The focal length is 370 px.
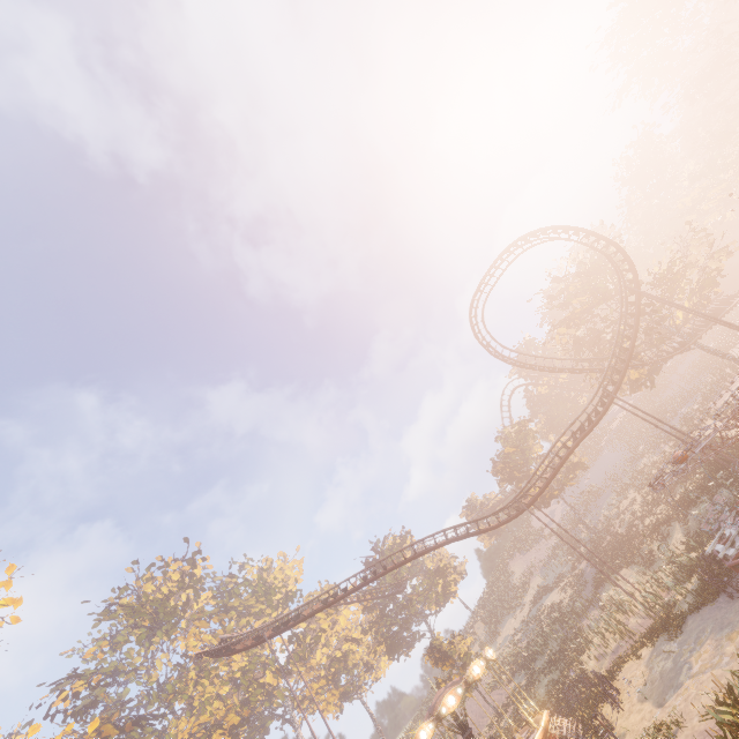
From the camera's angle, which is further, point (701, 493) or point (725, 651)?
point (701, 493)

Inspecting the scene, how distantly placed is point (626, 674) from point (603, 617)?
9.61m

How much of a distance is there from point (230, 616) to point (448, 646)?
30.0m

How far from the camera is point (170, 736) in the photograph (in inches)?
1474

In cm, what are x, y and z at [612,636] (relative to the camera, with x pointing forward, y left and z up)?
(2427, -1596, -1755)

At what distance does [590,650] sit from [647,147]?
219 ft

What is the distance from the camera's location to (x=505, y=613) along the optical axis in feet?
177

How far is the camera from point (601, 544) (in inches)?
1601

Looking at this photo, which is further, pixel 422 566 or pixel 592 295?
pixel 422 566

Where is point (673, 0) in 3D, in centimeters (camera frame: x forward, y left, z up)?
(5162, -4251, 5154)

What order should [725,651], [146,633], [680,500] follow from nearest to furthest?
[725,651]
[680,500]
[146,633]

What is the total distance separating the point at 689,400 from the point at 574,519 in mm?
22116

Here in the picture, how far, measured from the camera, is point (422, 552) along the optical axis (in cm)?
2934

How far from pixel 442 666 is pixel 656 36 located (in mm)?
89467

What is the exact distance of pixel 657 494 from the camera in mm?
35875

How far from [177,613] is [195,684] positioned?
14190 millimetres

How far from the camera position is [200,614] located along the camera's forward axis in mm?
47875

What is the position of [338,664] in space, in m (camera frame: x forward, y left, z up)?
(50.31, 4.17, -40.17)

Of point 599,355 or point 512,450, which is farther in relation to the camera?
point 512,450

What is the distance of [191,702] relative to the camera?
44.6 meters

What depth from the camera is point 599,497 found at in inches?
2073

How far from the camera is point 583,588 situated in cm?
3625

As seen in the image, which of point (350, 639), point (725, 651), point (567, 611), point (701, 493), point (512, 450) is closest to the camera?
point (725, 651)
